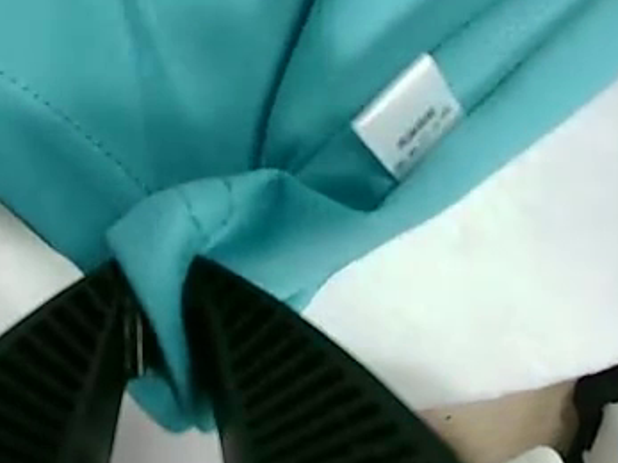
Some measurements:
Q1. Is the separation between point (29, 244) and the camera under 25 cm? Answer in JSON.
A1. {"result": true}

Q2. Compute the depth of point (551, 232) in camera coordinates. Report lengths in centimeters. No need to be exact. Answer in JSON.
A2. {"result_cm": 18}

Q3. What's the distance from my viewpoint to point (162, 287)? Report lengths in centimeters. No need to be exact. Answer in JSON.
A3. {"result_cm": 12}

Q4. How much distance separates the camera from point (154, 262)? Report lengths in centimeters. No need to be exact. Answer in JSON.
A4. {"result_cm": 12}

Q5. How far away does point (412, 269) sit from the point where this was shot? Report lengths in centimeters. No need to be exact. Answer in JSON.
A5. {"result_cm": 18}

Q6. What's the spatial distance between point (551, 232) and point (29, 244)? Report lengths in centimeters. No need to be exact. Answer in JSON.
A6. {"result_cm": 11}

Q7. Could you work out the distance between point (412, 269) and point (162, 40)? Report lengths in centimeters. No need to be exact. Answer in JSON.
A7. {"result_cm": 8}

